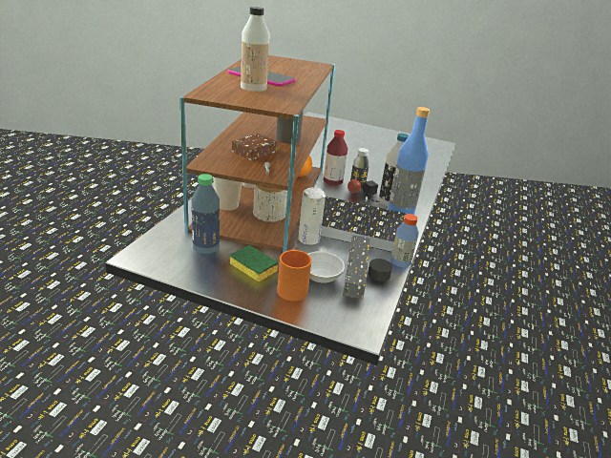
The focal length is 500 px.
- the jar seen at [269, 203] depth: 1.23 meters
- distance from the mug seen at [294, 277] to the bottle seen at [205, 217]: 0.25 meters
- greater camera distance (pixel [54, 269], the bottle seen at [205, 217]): pixel [54, 269]
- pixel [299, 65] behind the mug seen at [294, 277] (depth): 0.38 meters
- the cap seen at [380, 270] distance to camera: 1.10 meters
